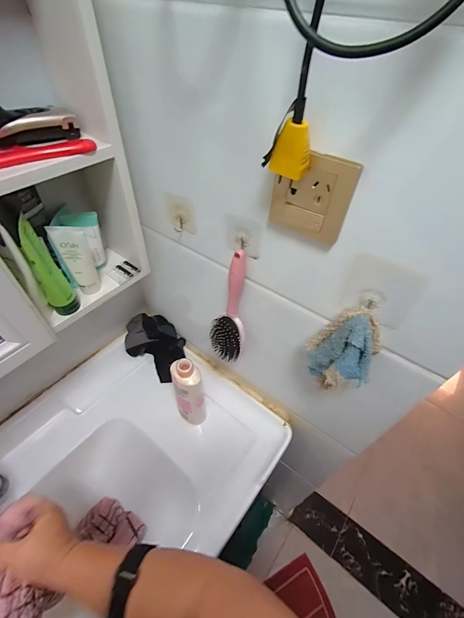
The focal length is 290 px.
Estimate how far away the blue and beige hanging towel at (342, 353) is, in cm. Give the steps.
Edges: (358, 307), (358, 385)
True span: about 10.4 cm
Span in pixels = 385 - 307 = 78 px
Depth = focal length * true span / span in pixels = 290 * 10.4 / 78 = 38.7 cm
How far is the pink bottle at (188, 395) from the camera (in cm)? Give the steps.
Edges: (183, 358), (194, 425)
True span: about 13.7 cm
Span in pixels = sqrt((194 - 183)^2 + (425 - 358)^2) = 68 px
Depth = focal length * true span / span in pixels = 290 * 13.7 / 68 = 58.4 cm
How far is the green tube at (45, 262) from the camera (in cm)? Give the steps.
Edges: (18, 221), (75, 312)
True span: about 15.2 cm
Span in pixels = sqrt((75 - 18)^2 + (312 - 221)^2) = 107 px
Depth = focal length * true span / span in pixels = 290 * 15.2 / 107 = 41.2 cm
